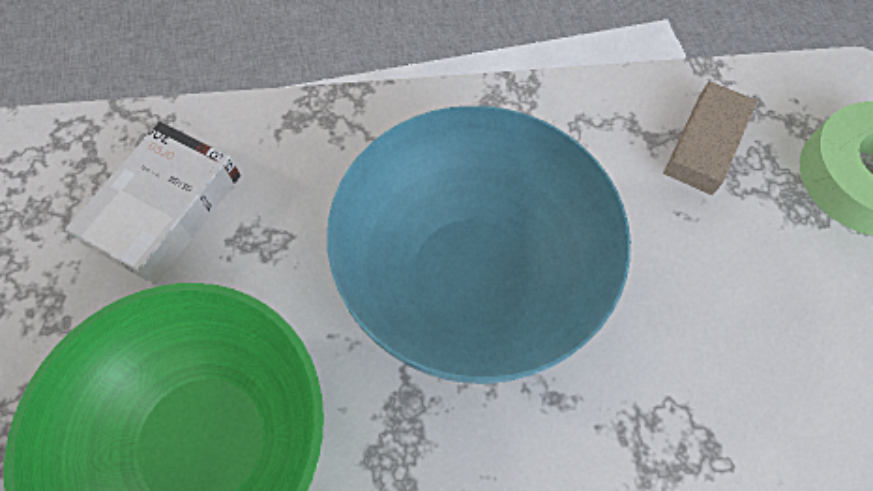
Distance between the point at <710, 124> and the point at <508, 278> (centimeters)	13.8
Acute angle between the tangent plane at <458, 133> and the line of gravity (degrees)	20
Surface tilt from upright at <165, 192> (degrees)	90
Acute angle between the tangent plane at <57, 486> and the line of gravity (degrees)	34
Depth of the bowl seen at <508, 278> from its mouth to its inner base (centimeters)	4.7
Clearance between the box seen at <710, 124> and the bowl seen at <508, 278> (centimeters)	6.0
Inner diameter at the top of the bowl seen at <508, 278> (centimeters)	12.5
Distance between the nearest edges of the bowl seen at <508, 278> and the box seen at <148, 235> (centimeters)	7.2
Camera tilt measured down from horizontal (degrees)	65
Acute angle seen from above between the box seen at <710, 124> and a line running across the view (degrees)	61
